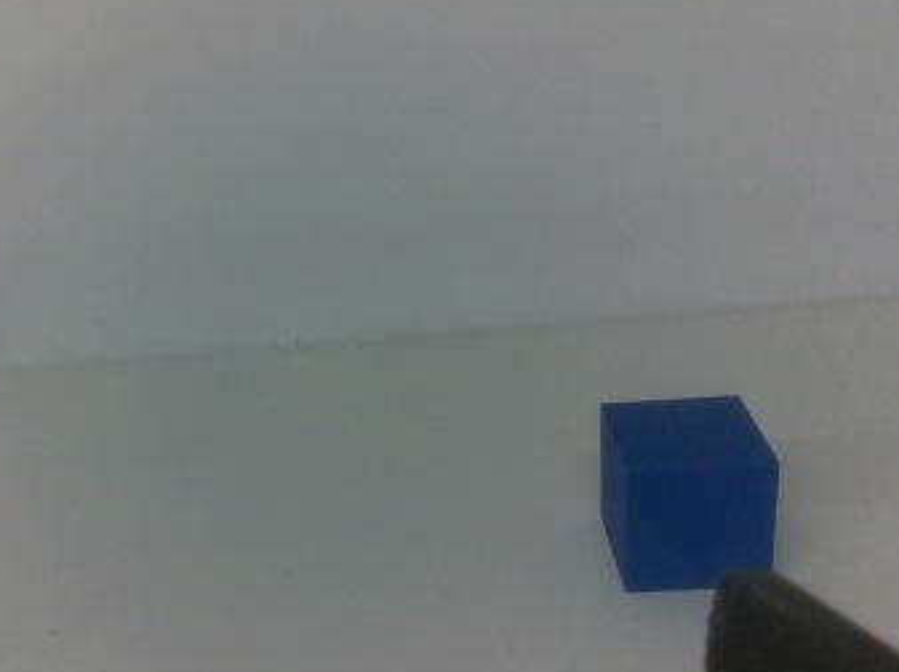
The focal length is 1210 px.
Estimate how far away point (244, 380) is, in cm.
61.5
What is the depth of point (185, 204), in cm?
61.1
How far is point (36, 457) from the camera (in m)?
0.56
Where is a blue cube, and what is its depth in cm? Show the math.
Location: (692, 492)
Edge pixels: (689, 398), (689, 588)
Size in the image = 588 - 398 = 190 px
True size ~ 6.7 cm
Depth = focal length * true size / size in the image = 1210 * 6.7 / 190 = 42.7 cm
